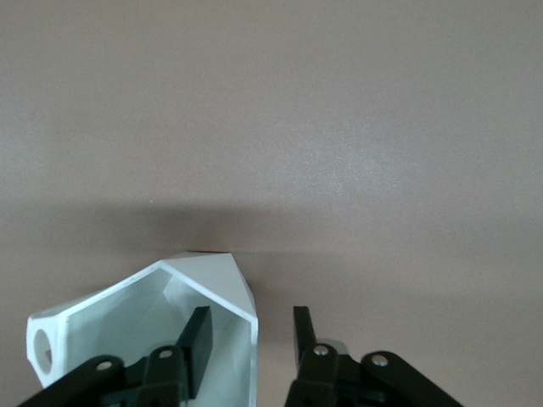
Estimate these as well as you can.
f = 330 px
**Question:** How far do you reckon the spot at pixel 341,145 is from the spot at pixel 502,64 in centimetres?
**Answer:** 12.2

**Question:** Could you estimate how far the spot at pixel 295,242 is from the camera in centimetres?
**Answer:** 22.4

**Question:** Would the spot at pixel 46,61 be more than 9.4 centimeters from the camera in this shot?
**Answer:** Yes.

